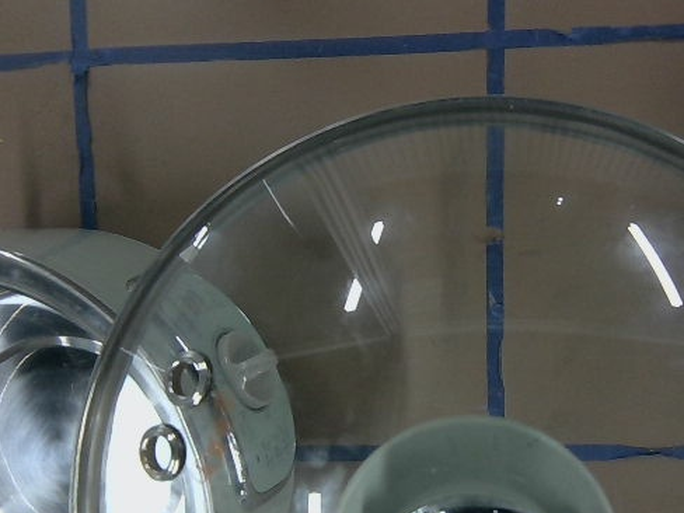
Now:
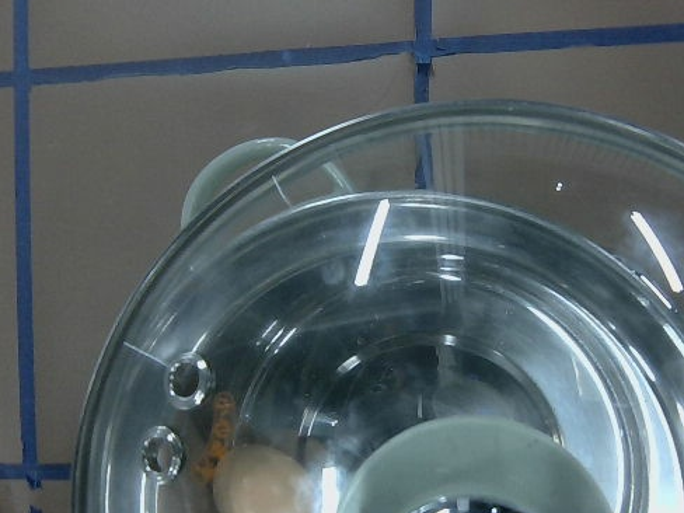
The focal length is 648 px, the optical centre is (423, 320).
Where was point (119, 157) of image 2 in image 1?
out of view
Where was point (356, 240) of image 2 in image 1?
out of view
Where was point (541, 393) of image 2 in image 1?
hidden
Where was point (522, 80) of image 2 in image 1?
[172, 92]
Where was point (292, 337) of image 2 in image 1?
out of view
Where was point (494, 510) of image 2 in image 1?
moved
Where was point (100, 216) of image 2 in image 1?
out of view
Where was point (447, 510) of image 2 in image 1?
moved
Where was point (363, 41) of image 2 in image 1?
[25, 50]
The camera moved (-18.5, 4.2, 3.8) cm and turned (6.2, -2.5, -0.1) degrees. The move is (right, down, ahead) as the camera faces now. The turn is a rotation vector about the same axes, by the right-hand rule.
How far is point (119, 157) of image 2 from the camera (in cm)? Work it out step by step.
Same point in image 1: out of view, so can't triangulate
Estimated depth ≈ 38.5 cm
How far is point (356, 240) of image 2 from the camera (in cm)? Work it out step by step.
Same point in image 1: out of view, so can't triangulate
Estimated depth ≈ 23.0 cm
